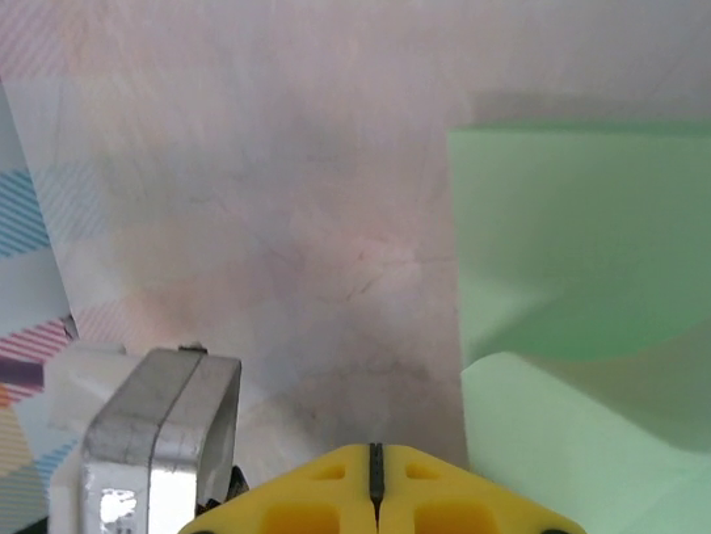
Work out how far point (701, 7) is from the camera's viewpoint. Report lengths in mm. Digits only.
82
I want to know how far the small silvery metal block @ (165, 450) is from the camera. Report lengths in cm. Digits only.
10.3
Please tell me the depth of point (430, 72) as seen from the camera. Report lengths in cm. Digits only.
12.4
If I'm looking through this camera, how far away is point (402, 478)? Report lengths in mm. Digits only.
75
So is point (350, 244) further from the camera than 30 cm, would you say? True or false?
false
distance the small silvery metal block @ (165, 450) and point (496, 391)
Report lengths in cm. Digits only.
8.3
